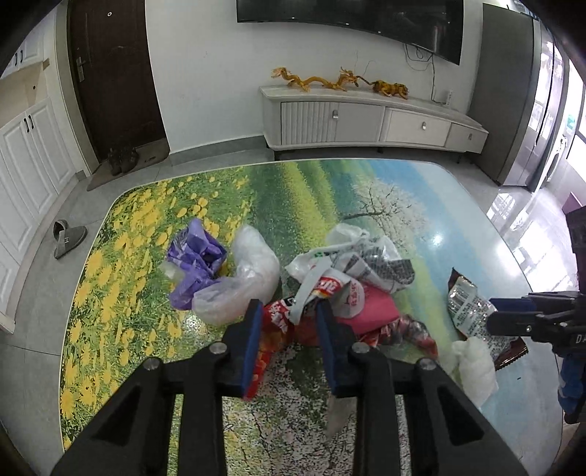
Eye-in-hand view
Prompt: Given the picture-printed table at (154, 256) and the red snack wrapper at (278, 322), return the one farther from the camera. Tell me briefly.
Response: The picture-printed table, by depth.

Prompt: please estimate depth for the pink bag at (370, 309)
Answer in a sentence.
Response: The camera is 137 millimetres from the pink bag at (370, 309).

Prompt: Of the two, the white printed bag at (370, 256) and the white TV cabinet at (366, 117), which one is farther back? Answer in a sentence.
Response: The white TV cabinet is the farther one.

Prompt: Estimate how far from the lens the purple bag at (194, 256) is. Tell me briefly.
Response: About 161 millimetres from the camera.

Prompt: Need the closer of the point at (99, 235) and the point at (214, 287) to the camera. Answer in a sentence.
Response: That's the point at (214, 287).

